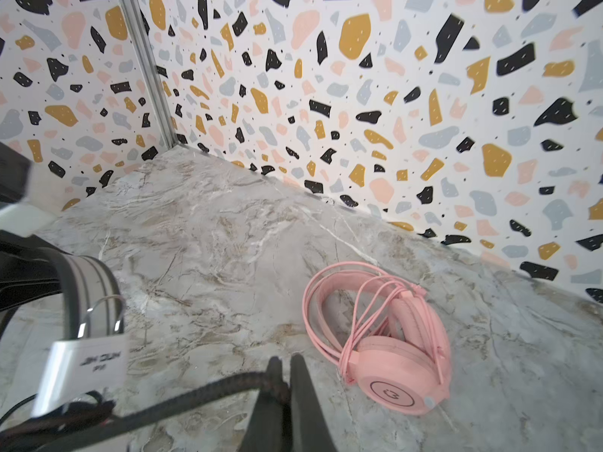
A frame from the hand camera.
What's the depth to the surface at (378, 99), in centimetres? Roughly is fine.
~50 centimetres.
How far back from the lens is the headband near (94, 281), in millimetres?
~169 millimetres.
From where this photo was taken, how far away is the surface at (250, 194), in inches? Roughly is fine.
~26 inches.
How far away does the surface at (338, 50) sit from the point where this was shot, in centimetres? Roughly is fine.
~48 centimetres.
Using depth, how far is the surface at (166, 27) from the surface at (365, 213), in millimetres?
~671 millimetres.
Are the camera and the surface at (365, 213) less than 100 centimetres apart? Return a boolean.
True
